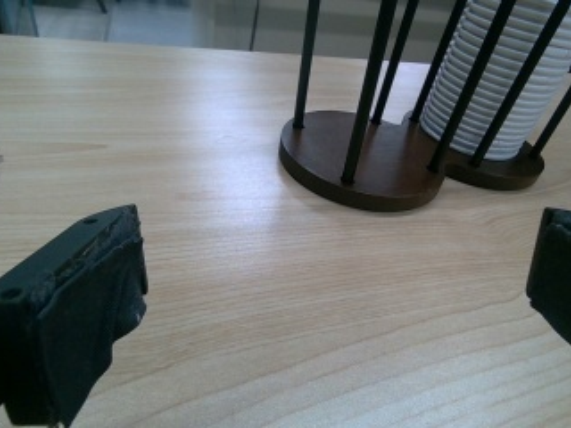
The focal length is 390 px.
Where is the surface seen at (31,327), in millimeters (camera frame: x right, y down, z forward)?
(-36, 16, 55)

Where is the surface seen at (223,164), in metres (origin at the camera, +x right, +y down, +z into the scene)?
(-0.036, -0.029, 0.232)

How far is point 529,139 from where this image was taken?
34.0 centimetres

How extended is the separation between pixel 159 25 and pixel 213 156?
9.393 feet

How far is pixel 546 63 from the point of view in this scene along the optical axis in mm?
223

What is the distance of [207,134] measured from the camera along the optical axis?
257 mm

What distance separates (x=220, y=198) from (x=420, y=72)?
35.6 centimetres

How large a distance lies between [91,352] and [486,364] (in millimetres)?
142

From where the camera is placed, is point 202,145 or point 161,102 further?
point 161,102

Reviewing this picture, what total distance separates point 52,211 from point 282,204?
110 millimetres

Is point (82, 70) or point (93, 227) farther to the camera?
point (82, 70)

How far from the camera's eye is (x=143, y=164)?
220 mm

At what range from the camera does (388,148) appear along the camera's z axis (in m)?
0.256

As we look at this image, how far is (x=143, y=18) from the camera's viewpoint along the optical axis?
276.6 centimetres

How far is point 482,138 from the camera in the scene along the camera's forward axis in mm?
257

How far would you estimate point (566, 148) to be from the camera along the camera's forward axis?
0.338 meters

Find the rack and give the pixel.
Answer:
[364,164]

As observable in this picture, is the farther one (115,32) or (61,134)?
(115,32)
